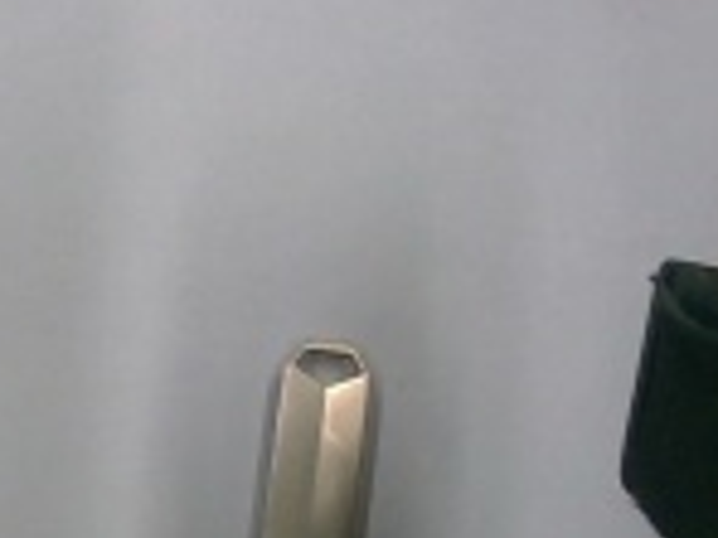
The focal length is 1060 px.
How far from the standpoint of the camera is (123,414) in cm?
14.4

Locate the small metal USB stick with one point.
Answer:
(312, 487)

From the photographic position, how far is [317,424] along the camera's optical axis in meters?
0.145

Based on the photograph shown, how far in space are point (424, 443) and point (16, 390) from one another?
0.189 ft

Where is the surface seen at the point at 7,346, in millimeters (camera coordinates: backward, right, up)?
(-145, -50, -11)

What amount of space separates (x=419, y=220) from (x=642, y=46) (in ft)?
0.142

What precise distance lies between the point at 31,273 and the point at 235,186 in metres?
0.032

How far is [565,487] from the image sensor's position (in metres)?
0.149

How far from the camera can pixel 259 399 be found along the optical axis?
14.7 centimetres

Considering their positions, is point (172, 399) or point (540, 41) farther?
point (540, 41)

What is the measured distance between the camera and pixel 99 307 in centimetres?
14.8

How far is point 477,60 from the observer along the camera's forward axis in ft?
0.539

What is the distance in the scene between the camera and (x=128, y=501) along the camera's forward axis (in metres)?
0.141

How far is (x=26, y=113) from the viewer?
0.154 m

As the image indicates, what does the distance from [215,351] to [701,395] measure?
0.233 feet

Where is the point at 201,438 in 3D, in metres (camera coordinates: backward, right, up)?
(-0.144, -0.022, -0.024)

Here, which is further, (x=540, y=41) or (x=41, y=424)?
(x=540, y=41)
